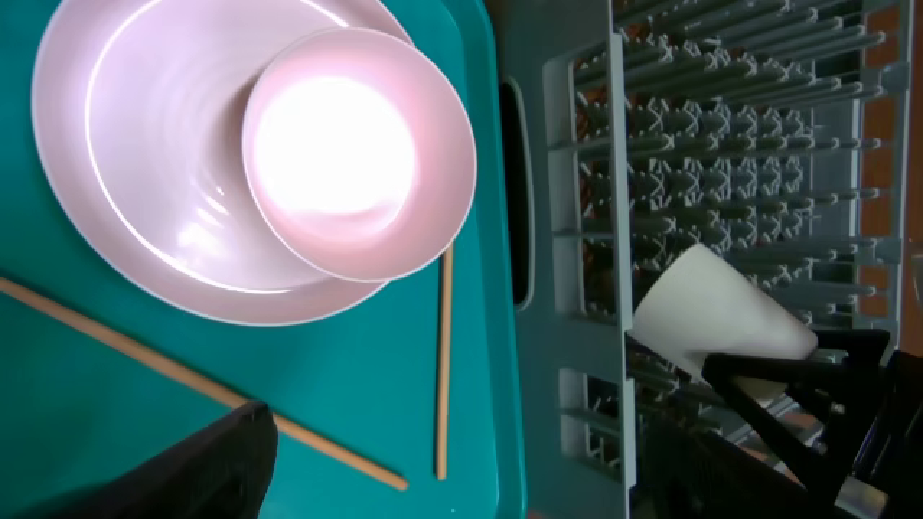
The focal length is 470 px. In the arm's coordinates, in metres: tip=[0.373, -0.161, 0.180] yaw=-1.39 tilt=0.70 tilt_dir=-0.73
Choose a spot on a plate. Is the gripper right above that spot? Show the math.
Plate: at (152, 64)
Going straight down, the gripper lands at: (273, 312)
Error right in the image ≈ -0.050 m
Error up in the image ≈ 0.116 m
Image right, in the arm's axes = (cos(yaw), sin(yaw)) = (cos(-1.39), sin(-1.39)) = (0.180, -0.984)
Image up, in the arm's axes = (-sin(yaw), cos(yaw)) = (0.984, 0.180)
Move = error right × image right + error up × image up = -0.050 × (0.180, -0.984) + 0.116 × (0.984, 0.180) = (0.105, 0.070) m
Goal = tip + move = (0.373, -0.161) + (0.105, 0.070) = (0.478, -0.091) m
Length of the move = √(0.105² + 0.070²) = 0.126 m
Lined up (within 0.02 m)? 0.126 ≥ 0.02, so no
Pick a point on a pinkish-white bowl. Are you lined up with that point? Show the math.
Pinkish-white bowl: at (361, 157)
Going straight down, the gripper lands at: (273, 312)
Error right in the image ≈ 0.051 m
Error up in the image ≈ 0.084 m
Image right, in the arm's axes = (cos(yaw), sin(yaw)) = (cos(-1.39), sin(-1.39)) = (0.180, -0.984)
Image up, in the arm's axes = (-sin(yaw), cos(yaw)) = (0.984, 0.180)
Move = error right × image right + error up × image up = 0.051 × (0.180, -0.984) + 0.084 × (0.984, 0.180) = (0.092, -0.035) m
Goal = tip + move = (0.373, -0.161) + (0.092, -0.035) = (0.465, -0.196) m
Length of the move = √(0.092² + (-0.035)²) = 0.098 m
Lined up (within 0.02 m)? 0.098 ≥ 0.02, so no
